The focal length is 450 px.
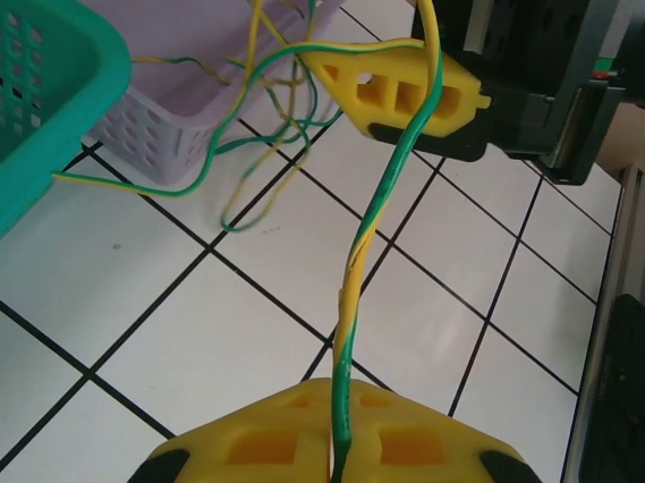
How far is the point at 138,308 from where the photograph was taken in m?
0.262

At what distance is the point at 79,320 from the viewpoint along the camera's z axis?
0.814ft

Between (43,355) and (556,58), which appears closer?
(556,58)

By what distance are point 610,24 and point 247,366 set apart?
23.9cm

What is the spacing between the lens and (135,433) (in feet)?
0.773

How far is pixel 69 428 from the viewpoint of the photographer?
0.226 metres

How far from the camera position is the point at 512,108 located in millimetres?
134

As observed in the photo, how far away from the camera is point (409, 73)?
140 mm

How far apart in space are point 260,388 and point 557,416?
238mm

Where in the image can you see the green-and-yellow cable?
(358, 270)

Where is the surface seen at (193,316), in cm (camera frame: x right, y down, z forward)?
(-7.8, 4.6, 27.2)

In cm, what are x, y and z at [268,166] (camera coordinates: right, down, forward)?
(-4.1, -5.7, 33.9)

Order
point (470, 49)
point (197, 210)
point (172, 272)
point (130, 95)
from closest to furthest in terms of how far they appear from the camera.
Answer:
point (470, 49), point (130, 95), point (172, 272), point (197, 210)

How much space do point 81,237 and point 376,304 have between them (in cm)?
19.8

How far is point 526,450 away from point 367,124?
0.288 meters

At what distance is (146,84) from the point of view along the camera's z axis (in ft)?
1.066

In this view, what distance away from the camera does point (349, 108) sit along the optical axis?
5.98 inches

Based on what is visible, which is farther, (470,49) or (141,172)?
(141,172)
